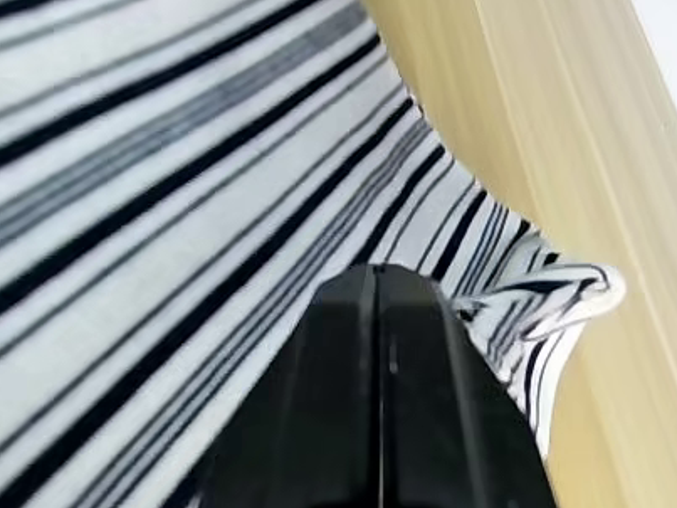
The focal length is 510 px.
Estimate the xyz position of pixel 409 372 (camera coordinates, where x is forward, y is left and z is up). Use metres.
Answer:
(0.064, -0.009, -0.015)

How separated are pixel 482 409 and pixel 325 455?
0.064 ft

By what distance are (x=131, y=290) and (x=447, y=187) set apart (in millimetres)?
147

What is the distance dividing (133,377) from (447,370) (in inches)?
2.49

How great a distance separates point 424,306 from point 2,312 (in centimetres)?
7.2

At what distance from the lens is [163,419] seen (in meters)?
0.100

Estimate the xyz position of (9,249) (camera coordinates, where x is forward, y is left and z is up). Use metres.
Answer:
(0.091, 0.059, 0.001)

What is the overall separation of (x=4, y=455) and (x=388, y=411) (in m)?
0.066

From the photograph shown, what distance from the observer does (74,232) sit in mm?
98

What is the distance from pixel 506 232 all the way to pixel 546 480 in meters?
0.175

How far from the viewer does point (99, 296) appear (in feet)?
0.323

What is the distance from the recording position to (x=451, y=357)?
6.6cm

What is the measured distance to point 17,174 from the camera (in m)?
0.094

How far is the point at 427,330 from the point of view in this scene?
2.76 inches

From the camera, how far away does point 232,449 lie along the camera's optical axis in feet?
0.196

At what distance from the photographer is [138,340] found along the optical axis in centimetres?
10.0

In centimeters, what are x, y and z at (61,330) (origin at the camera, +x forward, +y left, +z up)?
(9.3, 5.0, -1.4)

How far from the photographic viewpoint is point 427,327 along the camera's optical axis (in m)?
0.071
